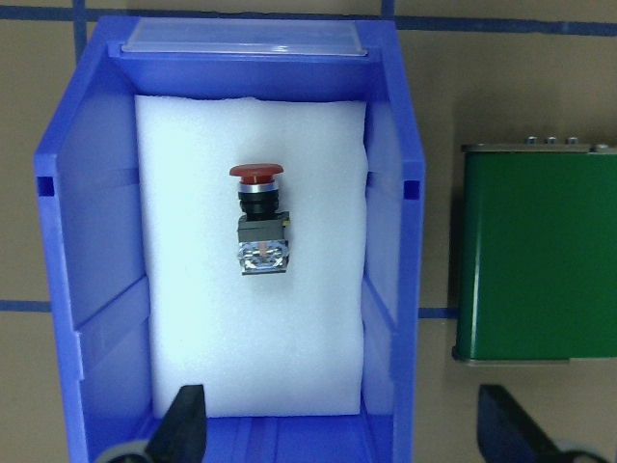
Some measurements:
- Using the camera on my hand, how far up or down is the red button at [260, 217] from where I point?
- 5.1 cm up in the wrist view.
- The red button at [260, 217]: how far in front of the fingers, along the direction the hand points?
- About 16.0 cm.
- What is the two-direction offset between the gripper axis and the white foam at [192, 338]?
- Shift 10.9 cm to the left and 4.9 cm down.
